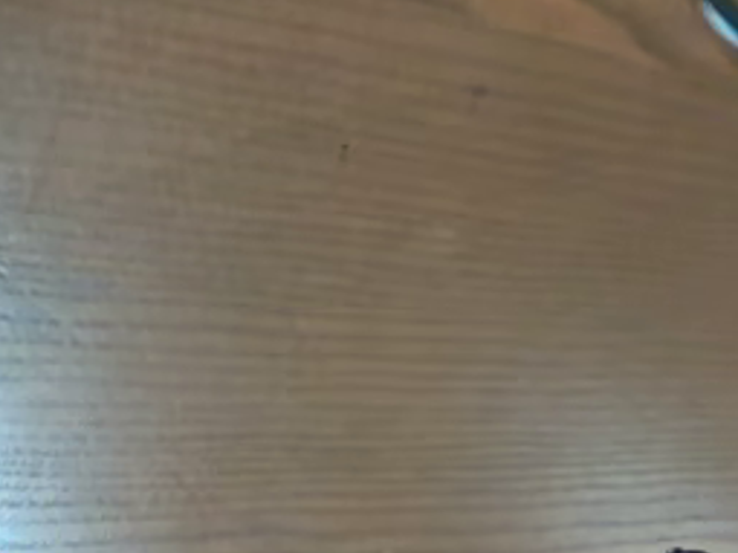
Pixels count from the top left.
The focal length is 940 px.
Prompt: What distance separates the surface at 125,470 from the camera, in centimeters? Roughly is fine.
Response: 22

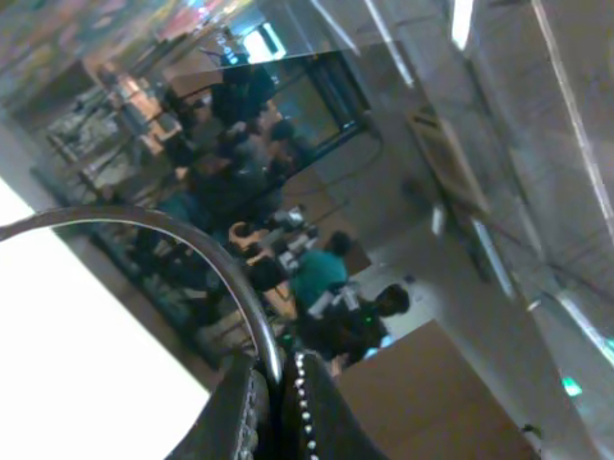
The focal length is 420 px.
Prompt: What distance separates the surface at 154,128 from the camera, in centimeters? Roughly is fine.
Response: 235

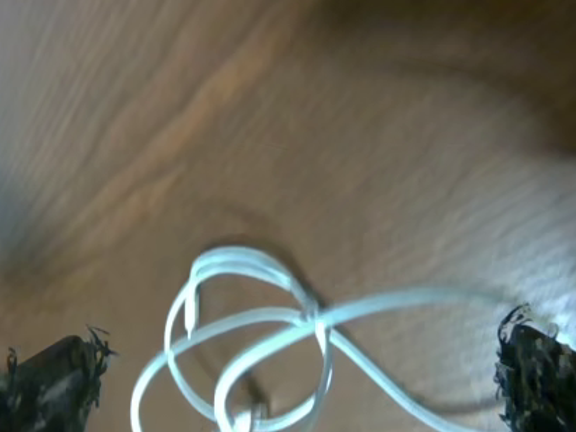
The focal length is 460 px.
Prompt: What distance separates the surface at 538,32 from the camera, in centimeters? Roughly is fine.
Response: 13

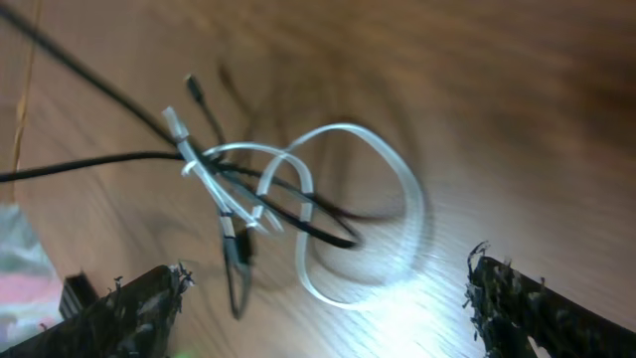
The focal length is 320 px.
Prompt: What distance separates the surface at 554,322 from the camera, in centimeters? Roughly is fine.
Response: 6

